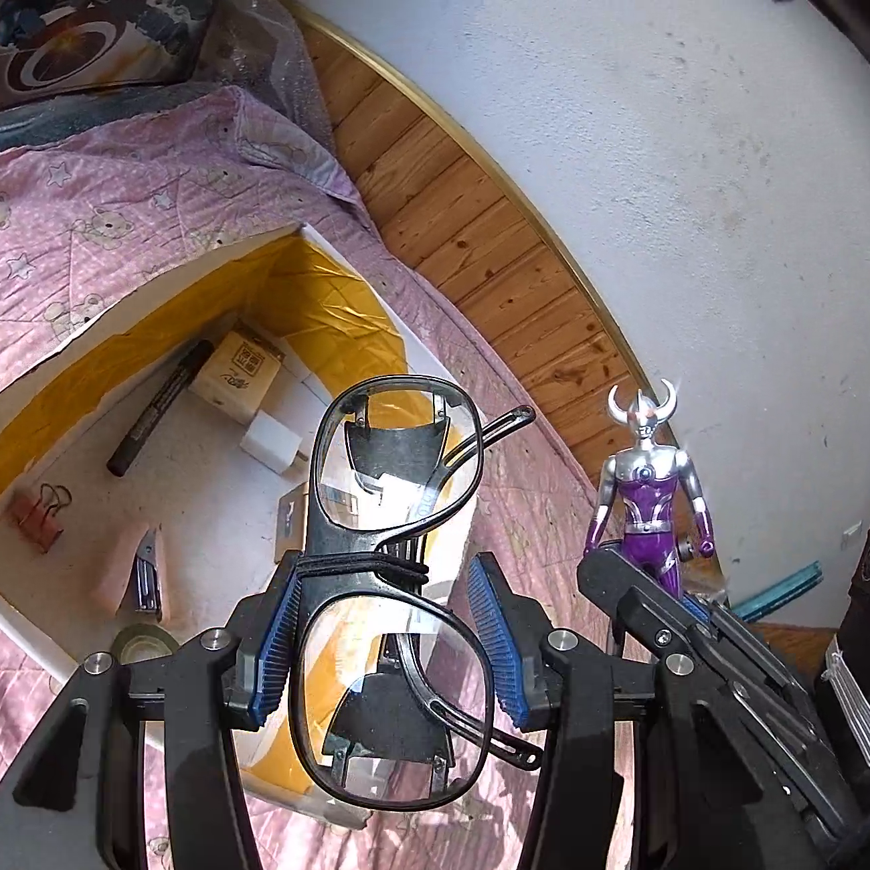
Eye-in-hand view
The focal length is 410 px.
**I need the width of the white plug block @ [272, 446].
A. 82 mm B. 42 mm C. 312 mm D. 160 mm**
B. 42 mm

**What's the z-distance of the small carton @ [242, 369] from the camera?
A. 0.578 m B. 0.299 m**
B. 0.299 m

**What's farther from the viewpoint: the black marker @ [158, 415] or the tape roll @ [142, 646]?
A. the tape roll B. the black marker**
B. the black marker

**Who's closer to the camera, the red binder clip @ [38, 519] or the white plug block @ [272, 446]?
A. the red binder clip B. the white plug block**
A. the red binder clip

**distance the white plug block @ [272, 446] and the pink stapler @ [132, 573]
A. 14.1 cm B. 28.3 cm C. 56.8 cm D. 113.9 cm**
A. 14.1 cm

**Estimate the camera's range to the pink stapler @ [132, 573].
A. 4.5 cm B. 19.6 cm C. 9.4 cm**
B. 19.6 cm

